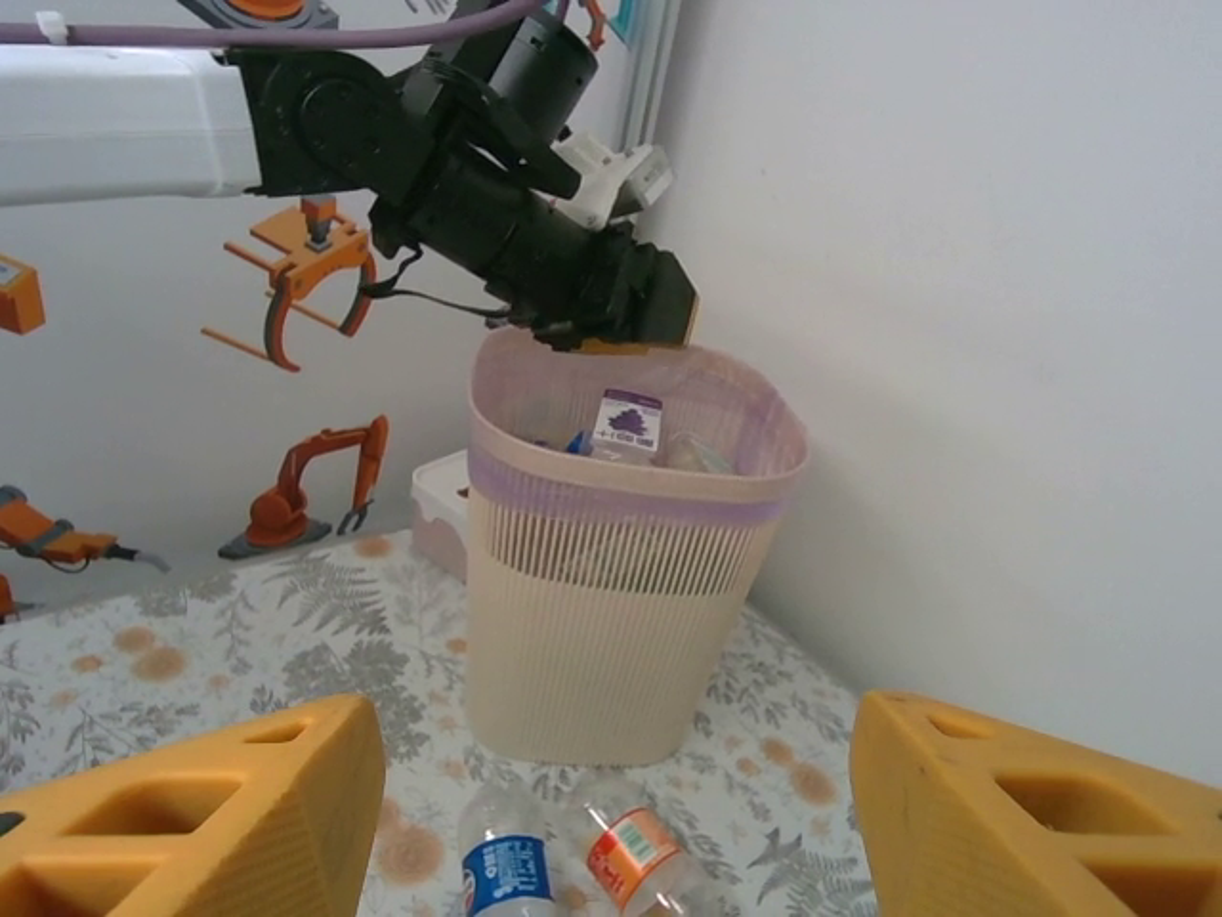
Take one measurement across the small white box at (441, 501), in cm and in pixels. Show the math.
Real size ≈ 11.6 cm
Edges: (441, 459), (441, 564)
Size in pixels = 564 - 459 = 105 px
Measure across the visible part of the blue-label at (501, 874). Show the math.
Real size ≈ 5.2 cm
Edges: (465, 880), (546, 867)
Size in pixels = √((546 - 465)² + (880 - 867)²) = 82 px
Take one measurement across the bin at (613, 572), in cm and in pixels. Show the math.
Real size ≈ 20.8 cm
Edges: (469, 539), (758, 567)
Size in pixels = √((758 - 469)² + (567 - 539)²) = 290 px
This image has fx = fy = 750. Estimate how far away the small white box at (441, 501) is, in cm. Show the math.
Distance from the camera = focal length × real size / size in pixels = 750 × 11.6 / 105 = 82.9 cm
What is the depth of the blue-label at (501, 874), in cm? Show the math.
Distance from the camera = focal length × real size / size in pixels = 750 × 5.2 / 82 = 47.6 cm
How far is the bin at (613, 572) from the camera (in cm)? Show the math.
Distance from the camera = focal length × real size / size in pixels = 750 × 20.8 / 290 = 53.8 cm
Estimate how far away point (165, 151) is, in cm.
30.2
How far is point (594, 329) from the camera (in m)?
0.434
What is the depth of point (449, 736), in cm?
62.8
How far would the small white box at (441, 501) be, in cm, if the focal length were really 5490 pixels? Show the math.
Distance from the camera = focal length × real size / size in pixels = 5490 × 11.6 / 105 = 606.5 cm
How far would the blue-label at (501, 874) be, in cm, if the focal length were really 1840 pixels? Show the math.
Distance from the camera = focal length × real size / size in pixels = 1840 × 5.2 / 82 = 116.7 cm
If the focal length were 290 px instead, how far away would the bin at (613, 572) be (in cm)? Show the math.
Distance from the camera = focal length × real size / size in pixels = 290 × 20.8 / 290 = 20.8 cm
